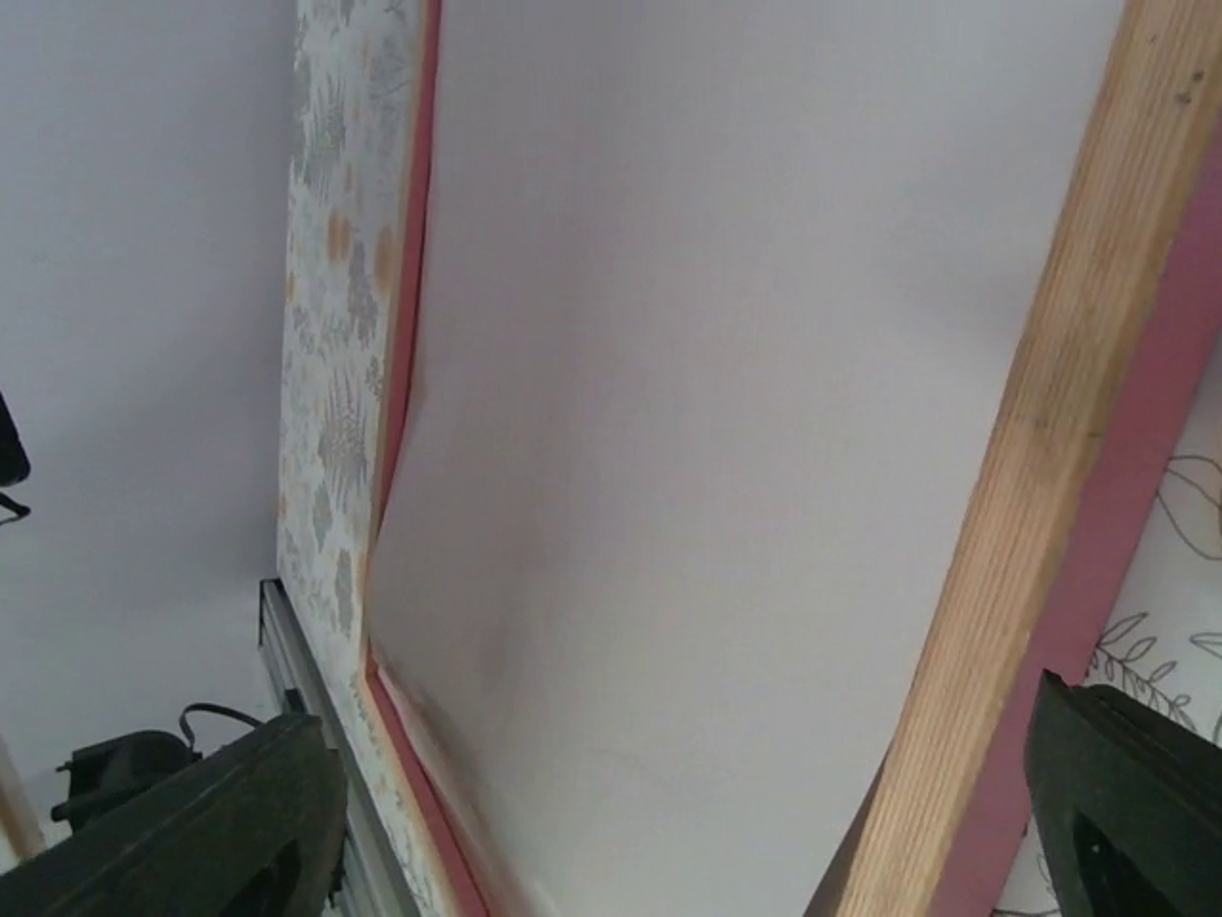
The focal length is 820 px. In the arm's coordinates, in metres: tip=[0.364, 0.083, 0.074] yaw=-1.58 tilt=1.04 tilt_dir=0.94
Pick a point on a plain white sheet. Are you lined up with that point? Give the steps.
Plain white sheet: pixel (751, 180)
Going straight down, the gripper lands at: (949, 706)
Gap right in the image ~ -0.062 m
Gap up in the image ~ 0.108 m
Image right, in the arm's axes = (cos(yaw), sin(yaw)) = (cos(-1.58), sin(-1.58)) = (-0.009, -1.000)
Image up, in the arm's axes = (-sin(yaw), cos(yaw)) = (1.000, -0.009)
Move = gap right * image right + gap up * image up = -0.062 * (-0.009, -1.000) + 0.108 * (1.000, -0.009) = (0.109, 0.061) m
New position = tip + move = (0.364, 0.083) + (0.109, 0.061) = (0.473, 0.144) m
Length of the move = sqrt(0.109**2 + 0.061**2) = 0.125 m
Lined up (within 0.02 m)? 0.125 >= 0.02, so no
